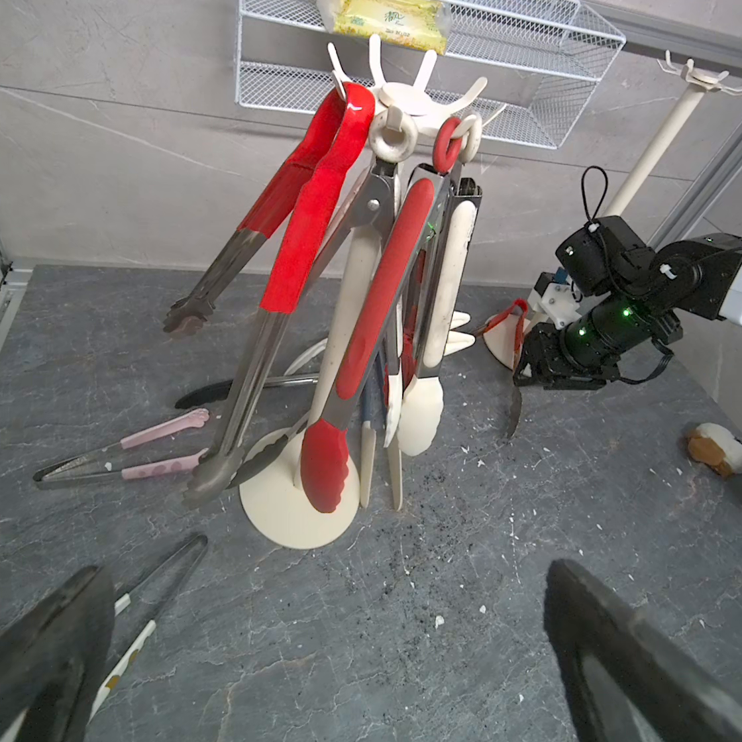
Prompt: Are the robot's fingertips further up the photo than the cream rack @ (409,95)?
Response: no

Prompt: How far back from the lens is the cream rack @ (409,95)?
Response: about 9.0 inches

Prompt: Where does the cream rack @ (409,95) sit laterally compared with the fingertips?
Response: right by 1.6 inches

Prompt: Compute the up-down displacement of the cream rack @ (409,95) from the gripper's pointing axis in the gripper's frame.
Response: up by 3.6 inches

